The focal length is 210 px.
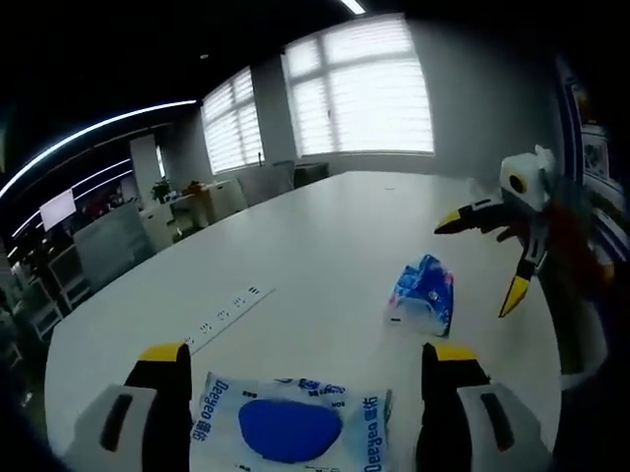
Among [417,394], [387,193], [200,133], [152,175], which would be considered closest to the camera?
[417,394]

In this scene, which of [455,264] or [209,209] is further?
[209,209]

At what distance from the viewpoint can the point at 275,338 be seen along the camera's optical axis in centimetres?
29.0

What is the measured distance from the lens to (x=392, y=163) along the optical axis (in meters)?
1.982

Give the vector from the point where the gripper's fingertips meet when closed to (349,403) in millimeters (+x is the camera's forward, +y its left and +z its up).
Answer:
(52, -43, -114)

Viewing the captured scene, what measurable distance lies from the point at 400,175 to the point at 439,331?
1.457m

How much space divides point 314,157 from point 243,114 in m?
1.654

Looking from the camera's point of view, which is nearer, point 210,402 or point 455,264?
point 210,402

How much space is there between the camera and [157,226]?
230.9 centimetres

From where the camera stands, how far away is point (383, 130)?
6.147 feet

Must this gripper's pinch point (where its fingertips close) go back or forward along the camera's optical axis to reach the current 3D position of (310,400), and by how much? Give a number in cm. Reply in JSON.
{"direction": "forward", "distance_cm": 6.5}

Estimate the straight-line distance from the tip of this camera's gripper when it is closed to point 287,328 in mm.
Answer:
198

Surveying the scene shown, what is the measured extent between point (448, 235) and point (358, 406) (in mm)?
508

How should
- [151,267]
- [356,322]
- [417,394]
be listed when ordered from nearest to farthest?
[417,394], [356,322], [151,267]

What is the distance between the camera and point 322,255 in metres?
0.498

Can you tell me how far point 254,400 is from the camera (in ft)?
0.615

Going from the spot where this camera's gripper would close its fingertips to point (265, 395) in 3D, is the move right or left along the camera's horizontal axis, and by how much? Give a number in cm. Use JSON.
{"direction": "left", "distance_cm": 5.2}

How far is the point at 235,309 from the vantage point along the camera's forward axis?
35.9 centimetres

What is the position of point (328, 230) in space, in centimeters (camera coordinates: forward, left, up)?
(62.2, -4.9, 5.8)

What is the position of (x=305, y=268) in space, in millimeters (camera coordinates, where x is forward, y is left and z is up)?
(452, 14, -41)

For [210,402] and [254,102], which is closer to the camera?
[210,402]

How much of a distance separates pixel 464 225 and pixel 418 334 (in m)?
0.166

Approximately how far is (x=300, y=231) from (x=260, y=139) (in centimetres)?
289.8

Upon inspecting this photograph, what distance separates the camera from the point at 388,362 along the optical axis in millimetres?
225

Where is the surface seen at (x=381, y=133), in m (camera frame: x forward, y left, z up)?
(1.904, -0.749, 1.259)

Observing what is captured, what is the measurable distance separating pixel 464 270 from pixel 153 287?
2.543 feet

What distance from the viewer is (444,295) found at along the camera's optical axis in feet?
0.887
